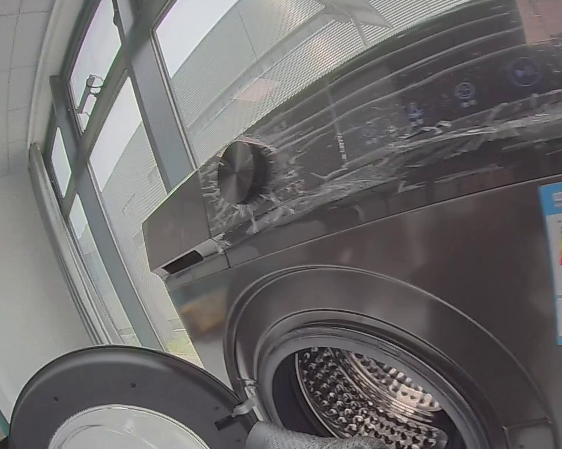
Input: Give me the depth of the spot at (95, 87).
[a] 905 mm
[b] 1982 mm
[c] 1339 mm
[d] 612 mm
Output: b
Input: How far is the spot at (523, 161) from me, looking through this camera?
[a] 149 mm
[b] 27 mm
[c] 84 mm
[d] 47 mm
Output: a
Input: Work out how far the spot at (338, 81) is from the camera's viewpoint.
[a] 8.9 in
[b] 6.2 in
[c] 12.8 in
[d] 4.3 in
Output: a
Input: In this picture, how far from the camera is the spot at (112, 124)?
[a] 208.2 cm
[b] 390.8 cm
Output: a
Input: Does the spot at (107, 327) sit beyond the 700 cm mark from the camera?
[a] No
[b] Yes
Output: a
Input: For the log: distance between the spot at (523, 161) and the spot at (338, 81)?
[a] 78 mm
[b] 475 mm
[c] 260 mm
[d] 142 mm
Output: d
